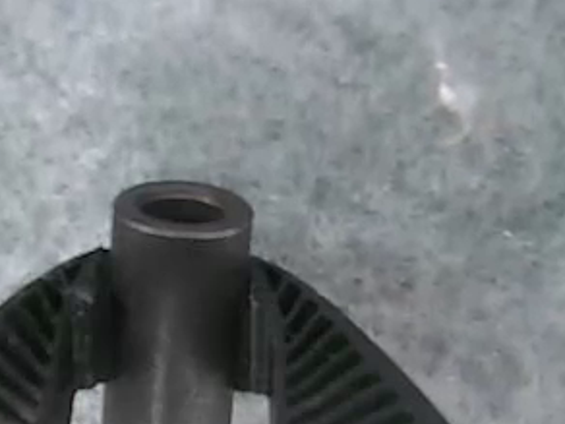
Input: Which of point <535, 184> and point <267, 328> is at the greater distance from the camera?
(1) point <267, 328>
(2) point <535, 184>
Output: (2)
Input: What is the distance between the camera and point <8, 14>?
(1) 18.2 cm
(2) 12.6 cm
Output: (2)
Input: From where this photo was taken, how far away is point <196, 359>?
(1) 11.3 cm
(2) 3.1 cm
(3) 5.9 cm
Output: (1)
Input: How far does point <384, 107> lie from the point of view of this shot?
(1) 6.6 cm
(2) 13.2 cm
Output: (2)
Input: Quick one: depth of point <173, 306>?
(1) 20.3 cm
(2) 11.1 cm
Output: (2)
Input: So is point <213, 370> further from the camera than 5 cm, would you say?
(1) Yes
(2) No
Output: (1)
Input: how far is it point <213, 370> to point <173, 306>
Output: 1.1 cm
